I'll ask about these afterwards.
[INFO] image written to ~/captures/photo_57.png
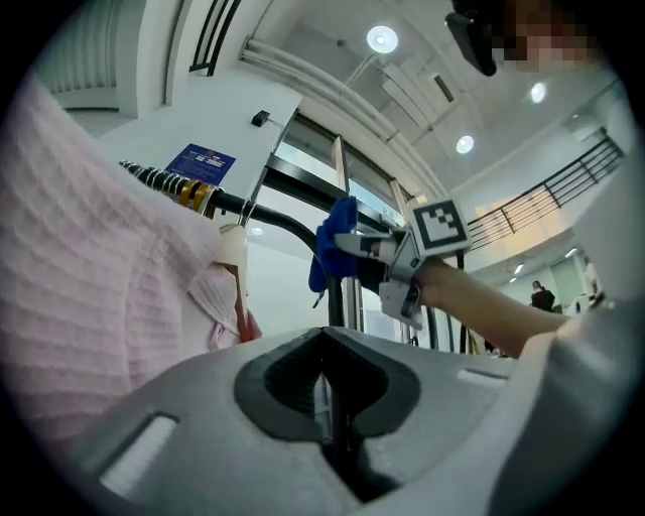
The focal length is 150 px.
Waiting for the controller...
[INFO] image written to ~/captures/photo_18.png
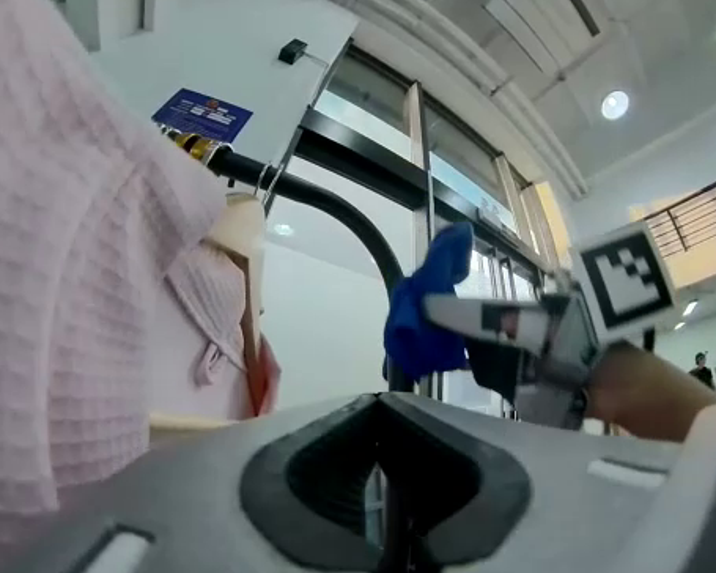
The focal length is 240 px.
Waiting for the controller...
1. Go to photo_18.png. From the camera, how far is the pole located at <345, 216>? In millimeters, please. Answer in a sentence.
The pole located at <345, 216> sits about 240 millimetres away.
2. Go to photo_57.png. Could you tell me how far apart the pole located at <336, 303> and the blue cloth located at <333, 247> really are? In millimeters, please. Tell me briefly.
About 87 millimetres, straight-line.
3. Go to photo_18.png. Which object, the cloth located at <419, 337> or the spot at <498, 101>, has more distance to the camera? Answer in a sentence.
The spot at <498, 101> is more distant.
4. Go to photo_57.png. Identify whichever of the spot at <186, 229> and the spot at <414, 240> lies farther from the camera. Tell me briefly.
Probably the spot at <414, 240>.
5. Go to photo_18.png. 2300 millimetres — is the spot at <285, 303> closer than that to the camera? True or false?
True
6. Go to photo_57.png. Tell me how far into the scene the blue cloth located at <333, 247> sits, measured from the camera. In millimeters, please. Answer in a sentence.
The depth is 233 millimetres.
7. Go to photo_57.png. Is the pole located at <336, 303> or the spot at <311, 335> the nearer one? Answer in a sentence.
The closer one is the spot at <311, 335>.
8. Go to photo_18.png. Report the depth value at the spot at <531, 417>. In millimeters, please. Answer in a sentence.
I'd estimate 131 millimetres.
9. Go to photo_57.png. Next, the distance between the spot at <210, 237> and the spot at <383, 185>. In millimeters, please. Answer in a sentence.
My estimate is 3381 millimetres.
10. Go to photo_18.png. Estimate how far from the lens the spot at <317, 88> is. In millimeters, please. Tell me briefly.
Around 1140 millimetres.
